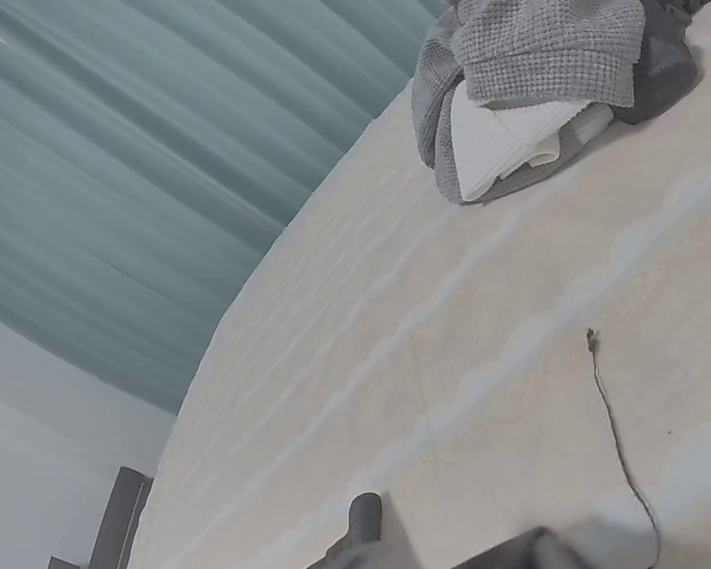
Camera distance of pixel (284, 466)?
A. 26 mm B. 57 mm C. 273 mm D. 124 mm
C
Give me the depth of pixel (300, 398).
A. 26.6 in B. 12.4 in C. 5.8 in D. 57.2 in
B
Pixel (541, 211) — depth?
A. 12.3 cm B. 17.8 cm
B
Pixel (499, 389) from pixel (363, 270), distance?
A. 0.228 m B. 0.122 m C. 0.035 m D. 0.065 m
A
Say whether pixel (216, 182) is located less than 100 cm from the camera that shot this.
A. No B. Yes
A
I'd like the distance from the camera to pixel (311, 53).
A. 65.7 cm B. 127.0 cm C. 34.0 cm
B
